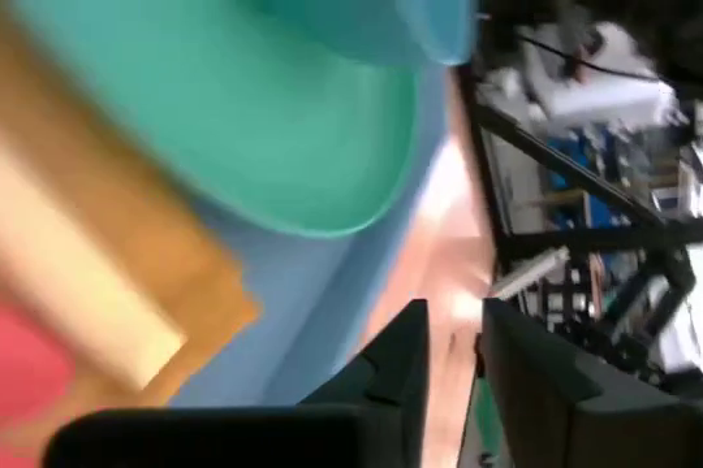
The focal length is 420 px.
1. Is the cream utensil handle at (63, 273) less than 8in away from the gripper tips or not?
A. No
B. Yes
B. Yes
